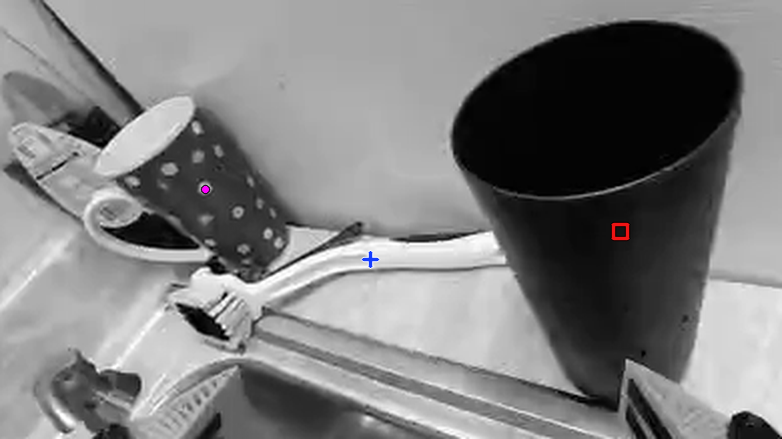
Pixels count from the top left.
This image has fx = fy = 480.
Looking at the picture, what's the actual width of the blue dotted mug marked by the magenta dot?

Roughly 8.3cm

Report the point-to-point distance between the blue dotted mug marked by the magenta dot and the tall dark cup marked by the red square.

Roughly 32.9cm

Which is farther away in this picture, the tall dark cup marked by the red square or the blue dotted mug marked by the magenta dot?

The blue dotted mug

